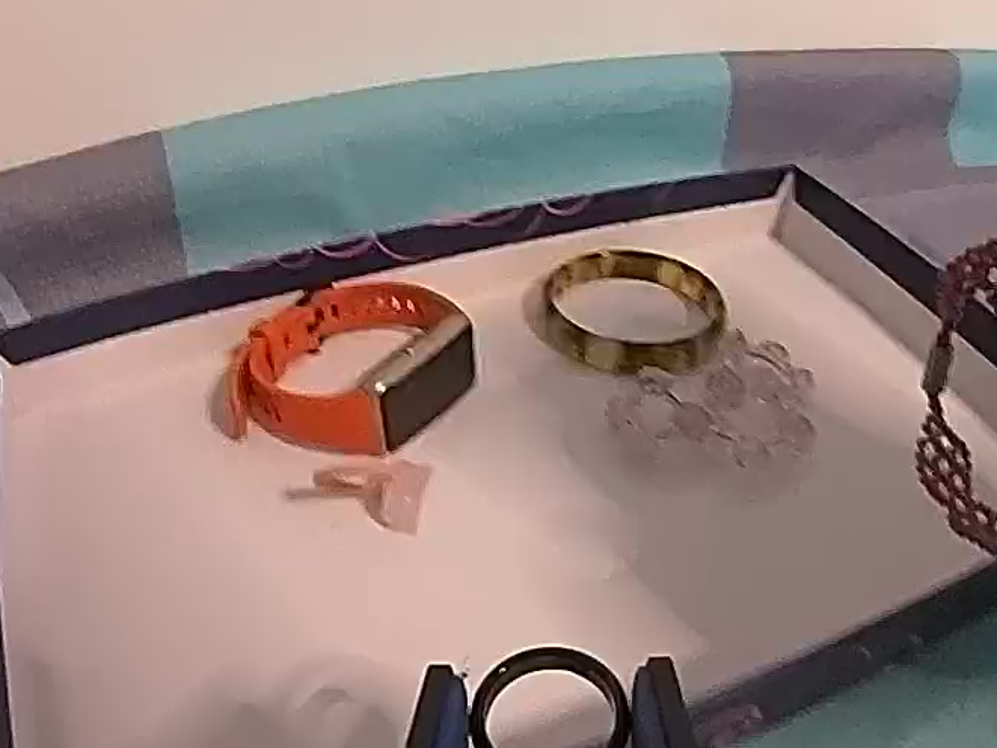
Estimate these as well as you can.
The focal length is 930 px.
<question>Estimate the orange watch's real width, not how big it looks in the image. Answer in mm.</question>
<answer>about 70 millimetres</answer>
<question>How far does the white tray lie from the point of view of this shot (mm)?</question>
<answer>about 203 millimetres</answer>
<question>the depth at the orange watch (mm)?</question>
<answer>about 248 millimetres</answer>
